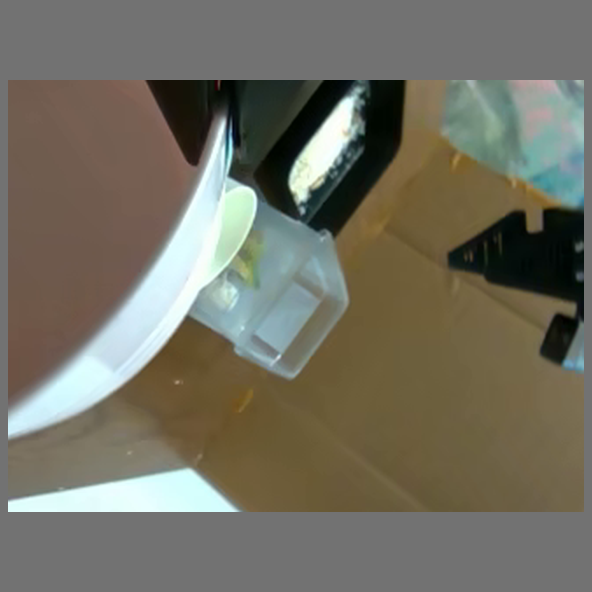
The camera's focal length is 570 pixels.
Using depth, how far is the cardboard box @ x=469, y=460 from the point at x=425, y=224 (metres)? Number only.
0.462

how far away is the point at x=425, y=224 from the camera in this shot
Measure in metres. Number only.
1.179

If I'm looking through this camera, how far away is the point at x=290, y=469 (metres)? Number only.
1.088

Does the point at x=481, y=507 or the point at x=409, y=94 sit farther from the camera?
point at x=481, y=507

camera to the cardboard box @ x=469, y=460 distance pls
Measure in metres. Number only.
1.067

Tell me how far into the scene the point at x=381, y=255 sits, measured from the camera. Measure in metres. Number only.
1.174

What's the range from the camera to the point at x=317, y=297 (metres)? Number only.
0.775

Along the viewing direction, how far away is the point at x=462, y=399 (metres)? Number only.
1.092

